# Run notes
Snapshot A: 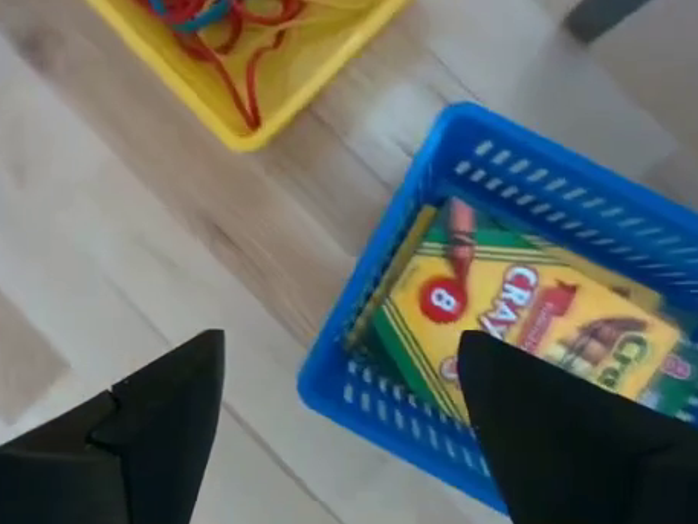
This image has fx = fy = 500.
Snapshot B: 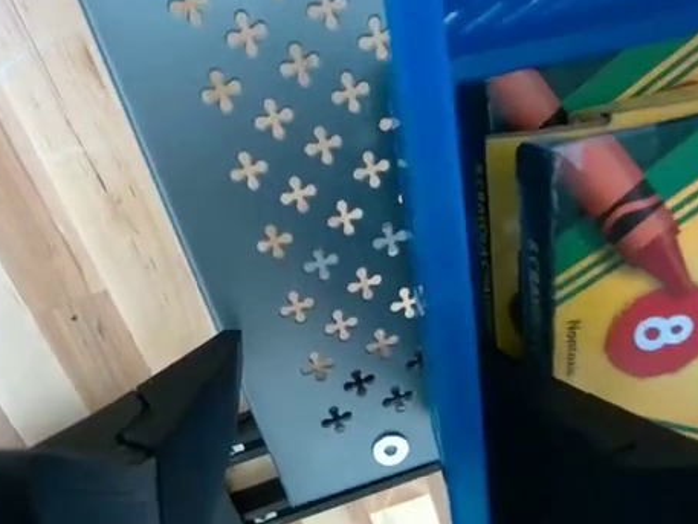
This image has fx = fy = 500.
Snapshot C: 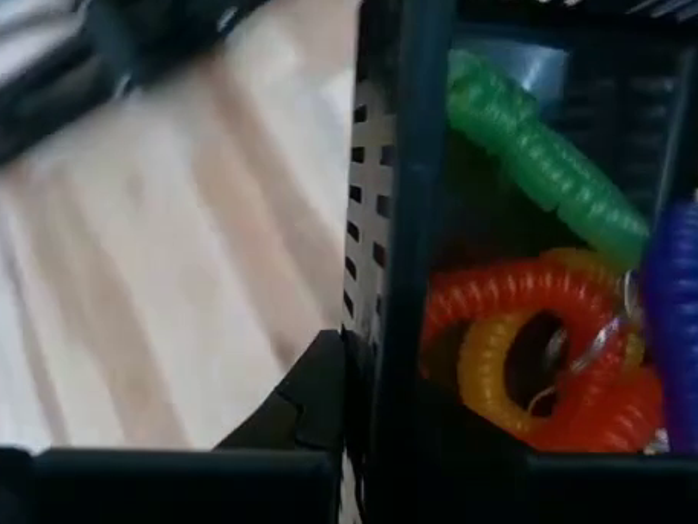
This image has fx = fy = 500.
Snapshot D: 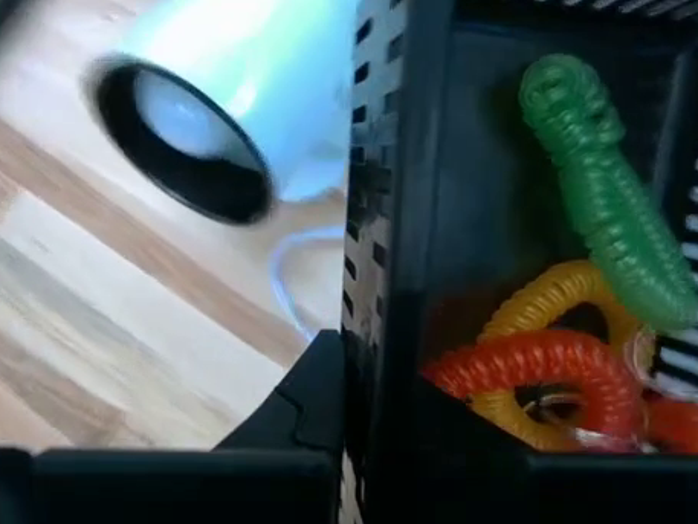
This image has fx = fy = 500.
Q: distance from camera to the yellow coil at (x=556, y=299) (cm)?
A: 14.0 cm
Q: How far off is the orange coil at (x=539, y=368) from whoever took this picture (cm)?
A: 13.0 cm
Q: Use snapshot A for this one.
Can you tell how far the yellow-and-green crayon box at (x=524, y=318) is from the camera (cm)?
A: 18.9 cm
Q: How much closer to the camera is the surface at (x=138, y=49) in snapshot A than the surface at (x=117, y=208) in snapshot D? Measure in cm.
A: 21.9 cm
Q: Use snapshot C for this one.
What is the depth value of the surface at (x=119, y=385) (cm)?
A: 37.1 cm
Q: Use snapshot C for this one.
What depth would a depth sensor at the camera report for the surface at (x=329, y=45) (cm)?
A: 42.1 cm
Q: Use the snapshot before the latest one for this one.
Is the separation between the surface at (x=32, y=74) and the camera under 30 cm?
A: No
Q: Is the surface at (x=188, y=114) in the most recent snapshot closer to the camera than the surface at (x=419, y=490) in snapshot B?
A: Yes
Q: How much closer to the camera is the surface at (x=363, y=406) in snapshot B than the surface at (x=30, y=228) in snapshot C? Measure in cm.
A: 29.5 cm
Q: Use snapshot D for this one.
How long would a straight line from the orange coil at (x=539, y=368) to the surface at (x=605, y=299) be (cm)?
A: 2.9 cm
